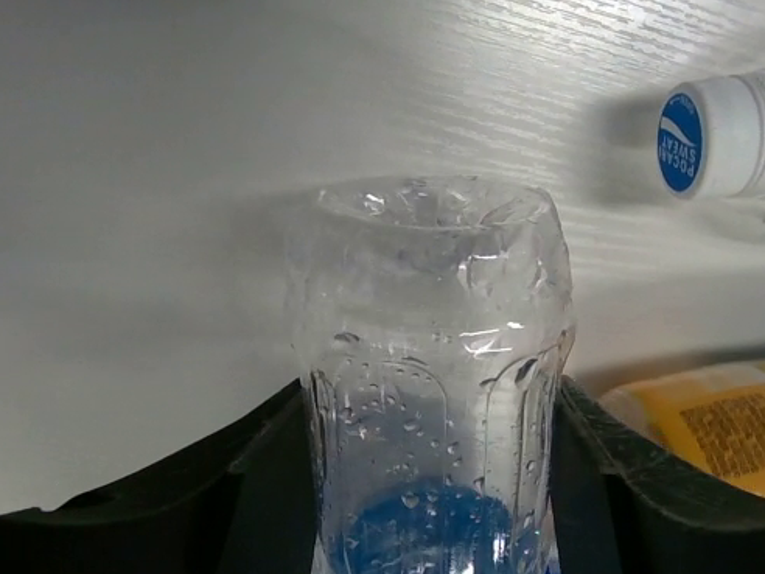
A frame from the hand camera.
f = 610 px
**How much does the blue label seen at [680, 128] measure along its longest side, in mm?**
25

